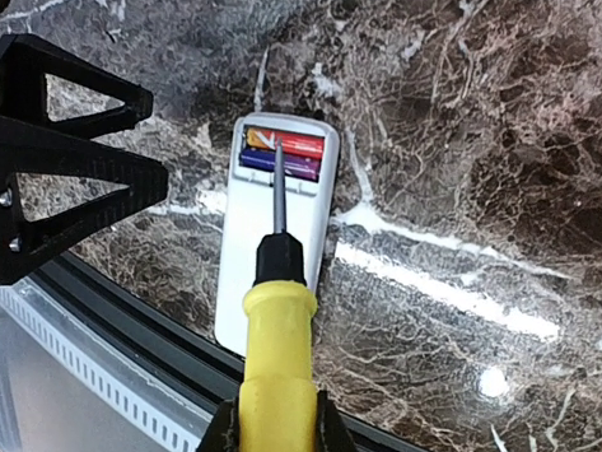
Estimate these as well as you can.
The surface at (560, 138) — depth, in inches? 6.4
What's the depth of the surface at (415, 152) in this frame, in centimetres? 19.2
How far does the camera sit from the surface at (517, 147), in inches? 6.8
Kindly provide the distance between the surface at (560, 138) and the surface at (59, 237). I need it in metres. 0.210
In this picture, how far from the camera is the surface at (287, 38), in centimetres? 20.8
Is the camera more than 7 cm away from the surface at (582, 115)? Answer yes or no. Yes.
